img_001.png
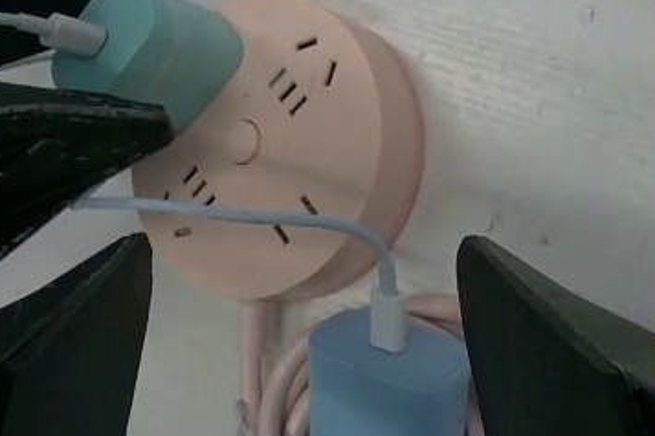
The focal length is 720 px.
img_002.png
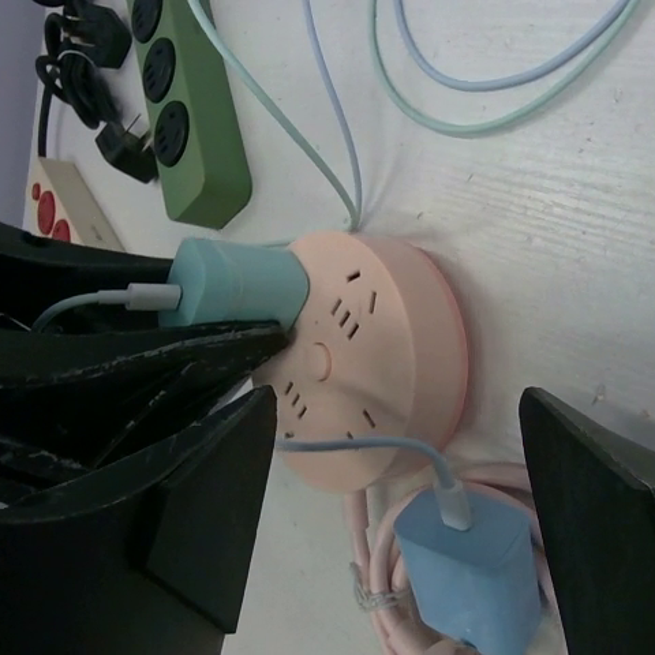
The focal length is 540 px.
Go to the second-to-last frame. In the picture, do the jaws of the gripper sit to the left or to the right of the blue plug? right
